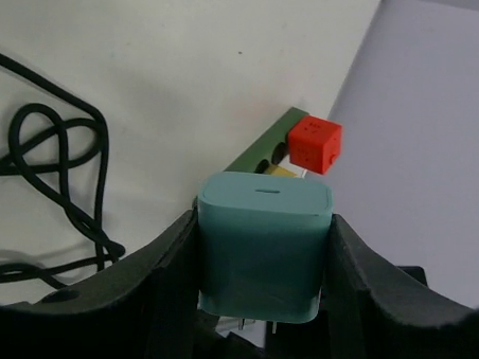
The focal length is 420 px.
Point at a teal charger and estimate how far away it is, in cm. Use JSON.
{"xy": [262, 253], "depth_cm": 12.7}
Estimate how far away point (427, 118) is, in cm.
83.2
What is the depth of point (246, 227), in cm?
12.4
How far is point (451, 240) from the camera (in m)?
0.77
